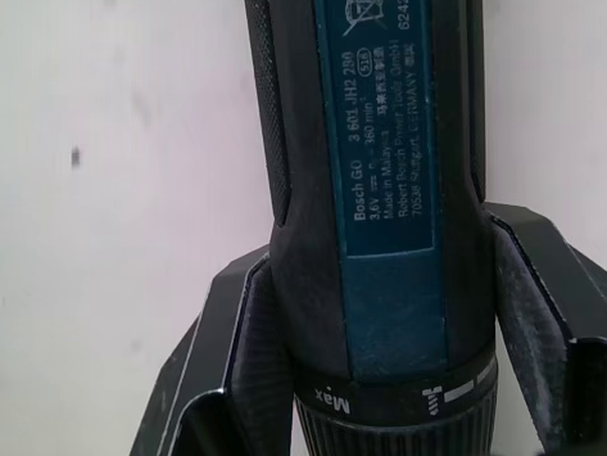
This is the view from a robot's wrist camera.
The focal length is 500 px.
Who's farther from the camera here, the electric screwdriver at (362, 61) or the surface at (300, 414)?
the surface at (300, 414)
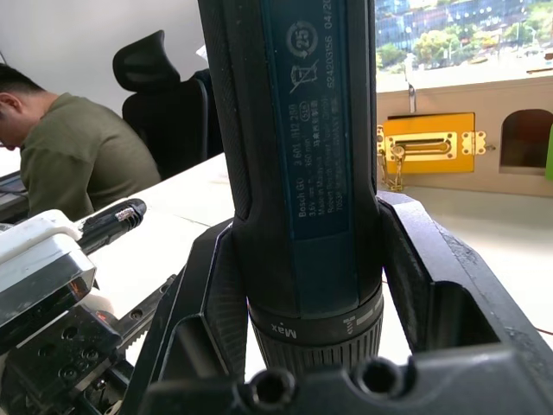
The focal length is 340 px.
Who's farther from the camera here, the olive shirt at (79, 160) or the surface at (324, 330)?
the olive shirt at (79, 160)
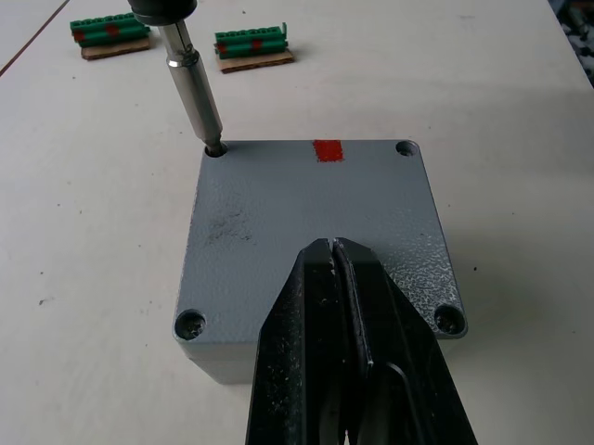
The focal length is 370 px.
Who's farther from the camera here, the lid at (316, 227) or the surface at (99, 191)?
the surface at (99, 191)
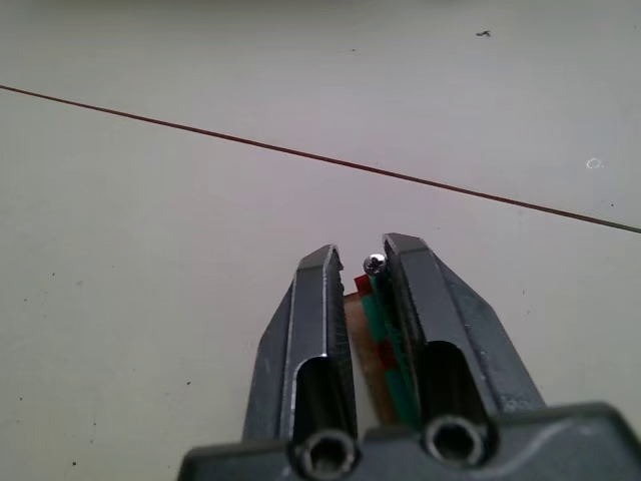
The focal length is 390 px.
Who's farther from the camera here, the screw at (374, 265) or the surface at (50, 307)?
the surface at (50, 307)
